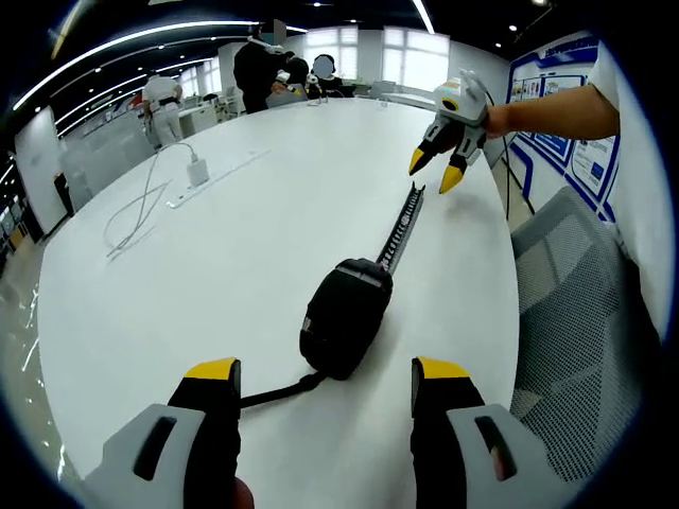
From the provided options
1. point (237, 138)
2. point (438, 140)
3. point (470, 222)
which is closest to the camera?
point (438, 140)

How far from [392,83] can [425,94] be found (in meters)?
1.090

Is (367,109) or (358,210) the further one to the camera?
(367,109)

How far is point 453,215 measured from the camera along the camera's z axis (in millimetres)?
346

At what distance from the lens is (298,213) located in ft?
1.084

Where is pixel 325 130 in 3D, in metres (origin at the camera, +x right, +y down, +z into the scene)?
(-0.029, -0.426, 0.673)

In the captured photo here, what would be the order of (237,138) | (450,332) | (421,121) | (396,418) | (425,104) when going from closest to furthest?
(396,418)
(450,332)
(237,138)
(421,121)
(425,104)

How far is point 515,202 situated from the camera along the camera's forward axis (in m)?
2.015

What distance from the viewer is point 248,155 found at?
514 millimetres

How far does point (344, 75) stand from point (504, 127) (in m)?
5.795

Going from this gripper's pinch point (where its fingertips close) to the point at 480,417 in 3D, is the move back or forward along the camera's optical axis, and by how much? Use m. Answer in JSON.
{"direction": "back", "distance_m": 0.063}

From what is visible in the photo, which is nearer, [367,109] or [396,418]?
[396,418]

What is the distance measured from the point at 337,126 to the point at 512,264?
723 mm

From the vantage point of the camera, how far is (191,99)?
337.4 cm

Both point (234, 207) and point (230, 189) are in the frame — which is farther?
point (230, 189)

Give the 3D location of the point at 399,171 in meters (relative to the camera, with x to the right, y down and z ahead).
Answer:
(0.144, -0.189, 0.454)

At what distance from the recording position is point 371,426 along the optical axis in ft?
0.465

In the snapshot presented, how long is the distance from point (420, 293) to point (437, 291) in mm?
23

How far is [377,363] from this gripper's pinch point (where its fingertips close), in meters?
0.084

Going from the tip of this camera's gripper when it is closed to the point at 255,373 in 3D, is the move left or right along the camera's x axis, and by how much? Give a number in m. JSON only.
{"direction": "left", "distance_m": 0.073}

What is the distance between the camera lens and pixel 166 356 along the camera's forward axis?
16.9cm

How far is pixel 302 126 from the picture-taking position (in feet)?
2.371

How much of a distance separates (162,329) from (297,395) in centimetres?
16.8

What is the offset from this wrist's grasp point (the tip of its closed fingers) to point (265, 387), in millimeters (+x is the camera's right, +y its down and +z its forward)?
(-62, 54, 49)

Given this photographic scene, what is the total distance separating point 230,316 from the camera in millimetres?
210

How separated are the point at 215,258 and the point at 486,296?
351mm

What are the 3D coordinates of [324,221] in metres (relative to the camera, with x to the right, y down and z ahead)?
(-0.014, -0.052, 0.320)
